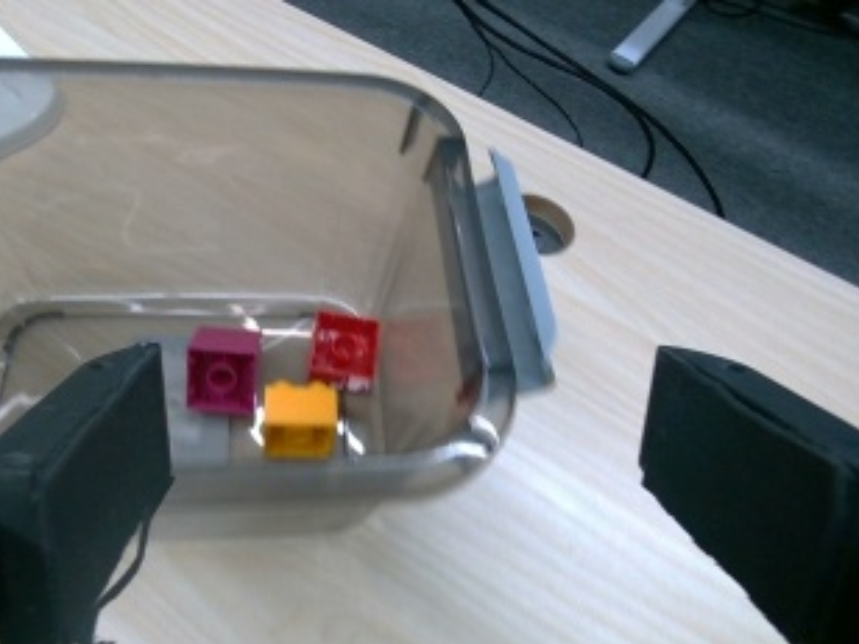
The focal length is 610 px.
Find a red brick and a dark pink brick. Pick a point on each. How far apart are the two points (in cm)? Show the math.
Red brick: pixel (344, 347), depth ≈ 30.1 cm
Dark pink brick: pixel (224, 372), depth ≈ 28.6 cm
Difference across the image ≈ 5.8 cm
Depth difference = 30.1 - 28.6 = 1.5 cm
Straight-line distance = √(difference across the image² + depth difference²) = √(5.8² + 1.5²) = 6.0 cm
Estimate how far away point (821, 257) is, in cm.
127.9
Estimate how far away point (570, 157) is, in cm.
41.6
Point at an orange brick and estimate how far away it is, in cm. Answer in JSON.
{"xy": [302, 419], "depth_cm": 26.0}
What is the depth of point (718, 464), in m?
0.079
